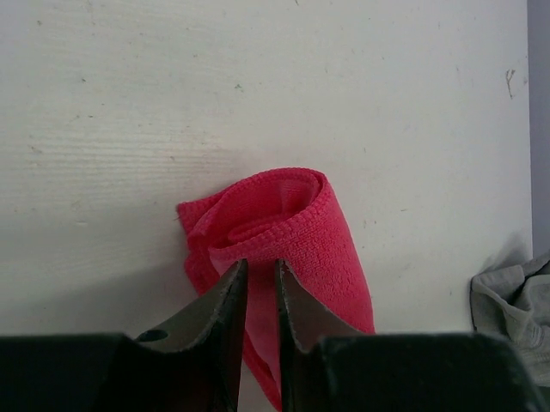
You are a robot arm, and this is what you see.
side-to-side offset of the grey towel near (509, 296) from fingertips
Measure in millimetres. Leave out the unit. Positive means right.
309
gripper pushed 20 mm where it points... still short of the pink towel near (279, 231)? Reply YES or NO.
NO
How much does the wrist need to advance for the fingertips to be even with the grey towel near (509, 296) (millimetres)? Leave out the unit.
121
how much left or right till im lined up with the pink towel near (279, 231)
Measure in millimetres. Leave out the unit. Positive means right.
8
